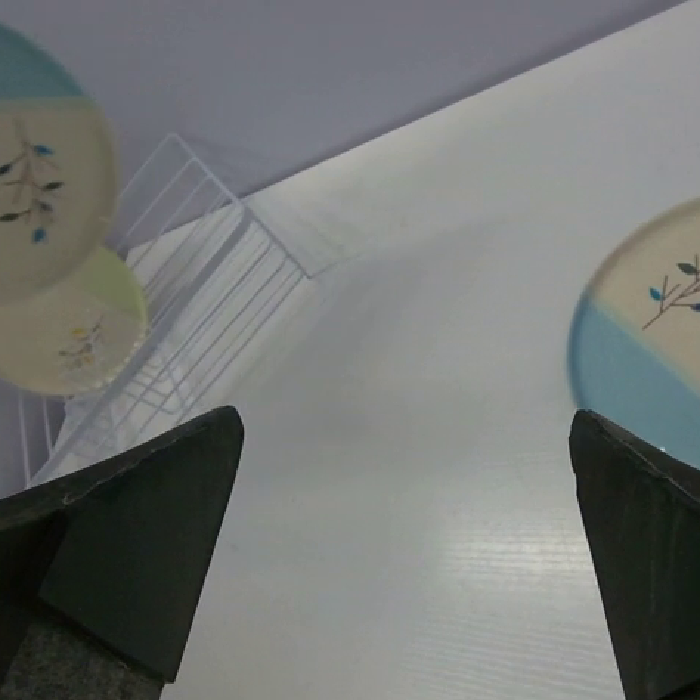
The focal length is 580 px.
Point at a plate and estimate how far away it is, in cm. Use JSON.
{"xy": [25, 148], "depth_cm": 42.4}
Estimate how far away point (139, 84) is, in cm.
64.1
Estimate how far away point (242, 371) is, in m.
0.619
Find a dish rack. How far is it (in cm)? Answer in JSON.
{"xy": [216, 276], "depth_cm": 74.1}
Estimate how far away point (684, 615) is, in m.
0.085
